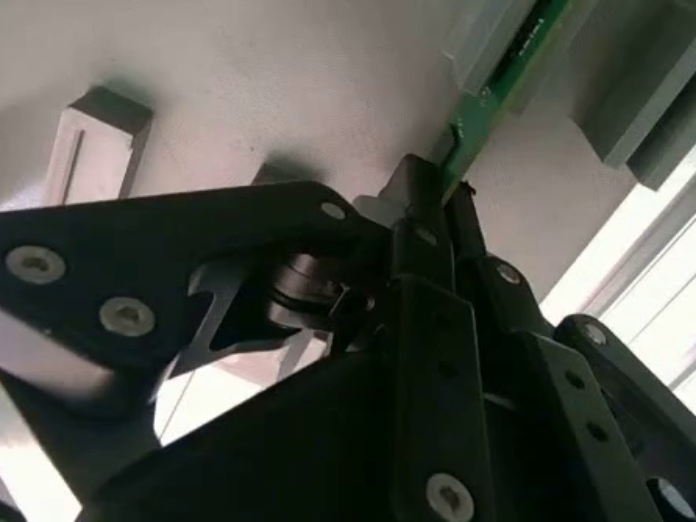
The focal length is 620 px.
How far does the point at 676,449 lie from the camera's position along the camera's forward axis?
0.10 metres

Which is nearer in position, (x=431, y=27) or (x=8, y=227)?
(x=8, y=227)

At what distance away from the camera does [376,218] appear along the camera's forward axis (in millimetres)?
132

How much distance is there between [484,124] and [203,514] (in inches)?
4.00

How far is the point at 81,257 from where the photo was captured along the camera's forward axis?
82 mm

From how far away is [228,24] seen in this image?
14.3cm

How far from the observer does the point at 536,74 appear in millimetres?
123

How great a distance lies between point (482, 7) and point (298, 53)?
0.04 meters

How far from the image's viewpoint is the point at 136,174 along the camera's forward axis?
0.549ft

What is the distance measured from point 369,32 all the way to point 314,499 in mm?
108

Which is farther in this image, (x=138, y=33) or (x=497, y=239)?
(x=497, y=239)

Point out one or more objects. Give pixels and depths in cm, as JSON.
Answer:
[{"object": "grey slotted holder", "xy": [484, 3], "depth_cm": 13.3}, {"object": "grey fixture plate", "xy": [262, 3], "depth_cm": 14.0}]

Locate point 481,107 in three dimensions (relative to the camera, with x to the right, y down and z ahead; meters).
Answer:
(0.030, -0.035, 0.137)

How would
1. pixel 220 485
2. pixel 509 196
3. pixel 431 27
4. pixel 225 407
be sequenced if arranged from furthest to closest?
pixel 225 407 → pixel 509 196 → pixel 431 27 → pixel 220 485

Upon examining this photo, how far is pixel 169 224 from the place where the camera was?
0.09m

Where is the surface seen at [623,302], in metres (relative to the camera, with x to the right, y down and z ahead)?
(0.084, 0.013, 0.185)

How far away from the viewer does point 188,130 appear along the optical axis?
15.9cm

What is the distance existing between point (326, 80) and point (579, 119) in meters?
0.06
